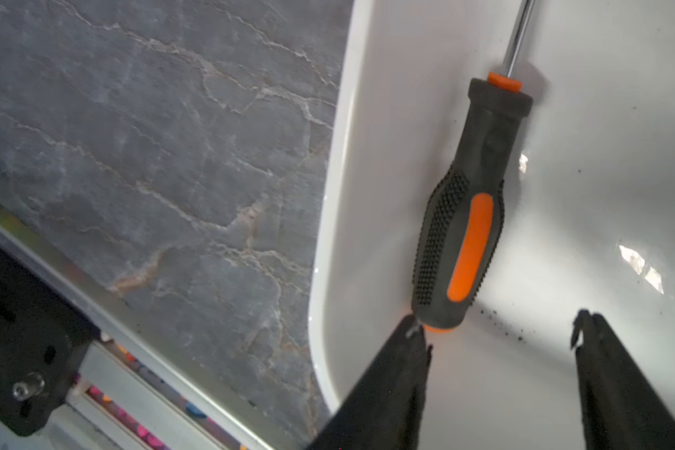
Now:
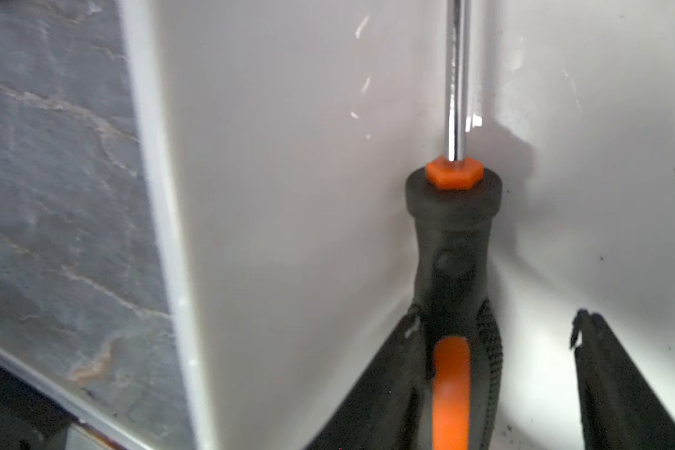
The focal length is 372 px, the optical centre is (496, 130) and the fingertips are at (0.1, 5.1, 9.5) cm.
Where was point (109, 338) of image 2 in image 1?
[161, 248]
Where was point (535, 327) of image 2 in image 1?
[524, 224]
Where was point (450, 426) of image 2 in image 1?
[468, 260]
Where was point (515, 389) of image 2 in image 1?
[503, 276]
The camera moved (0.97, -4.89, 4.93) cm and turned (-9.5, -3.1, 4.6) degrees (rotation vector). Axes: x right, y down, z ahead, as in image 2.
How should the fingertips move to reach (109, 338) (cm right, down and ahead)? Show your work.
In image 1: (161, 248)
Lens distortion: small
Without the rotation = (161, 248) rotated by (9.5, 3.1, -4.6) degrees = (216, 203)
Shift in y = 203 - 338 = -135 px
Pixels from centre = 203 - 130 = 73 px
Depth = (focal length · move down - pixels from centre · move ahead) / shift = (372 · (-4.89) - 73 · 4.93) / (-135) = (-1819.08 - 359.89) / (-135) = -2178.97 / (-135) = 16.1 cm
Right of the camera ≈ -16.8 cm
Down from the camera ≈ 8.5 cm
Offset = (right, down, depth) - fingertips = (-16.8, 8.5, 16.1) - (0.1, 5.1, 9.5) = (-16.9, 3.4, 6.6) cm
If I closed now, would that point be between the fingertips? no
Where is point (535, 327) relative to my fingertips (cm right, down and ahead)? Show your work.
In image 1: (524, 224)
Lens distortion: small
Without the rotation = (524, 224) rotated by (9.5, 3.1, -4.6) degrees = (548, 158)
Shift in y = 158 - 327 = -169 px
Pixels from centre = 158 - 130 = 28 px
Depth = (focal length · move down - pixels from centre · move ahead) / shift = (372 · (-4.89) - 28 · 4.93) / (-169) = (-1819.08 - 138.04) / (-169) = -1957.12 / (-169) = 11.6 cm
Right of the camera ≈ 1.2 cm
Down from the camera ≈ 5.8 cm
Offset = (right, down, depth) - fingertips = (1.2, 5.8, 11.6) - (0.1, 5.1, 9.5) = (1.1, 0.7, 2.1) cm
If I closed now, would that point be between the fingertips? no
